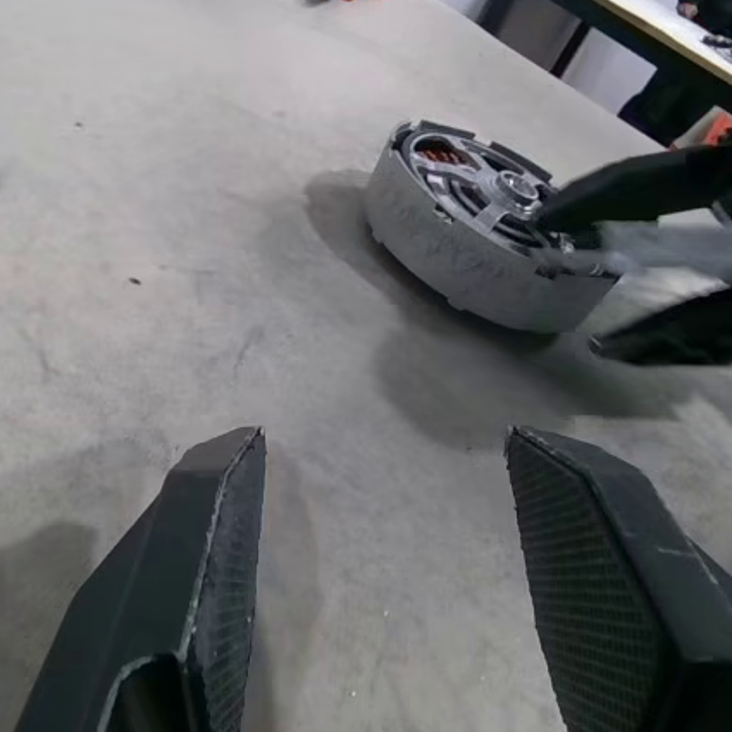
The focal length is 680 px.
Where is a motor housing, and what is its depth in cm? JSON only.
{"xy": [465, 233], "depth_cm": 20.1}
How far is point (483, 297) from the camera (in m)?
0.211
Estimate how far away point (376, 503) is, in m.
0.148
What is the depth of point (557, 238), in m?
0.220
